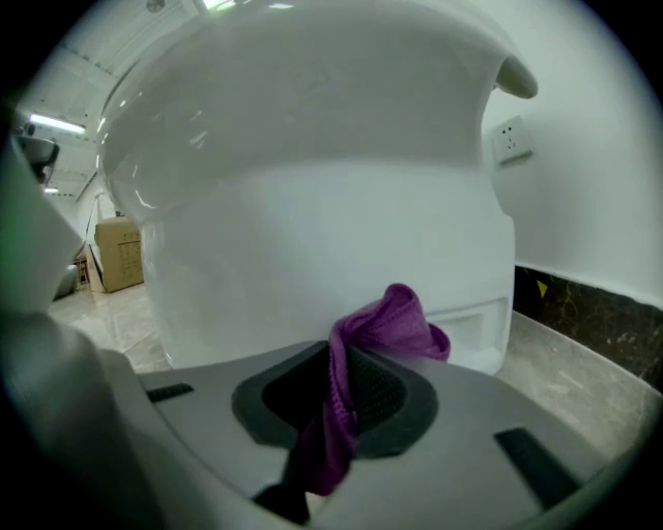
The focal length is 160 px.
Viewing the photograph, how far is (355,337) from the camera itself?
0.355 ft
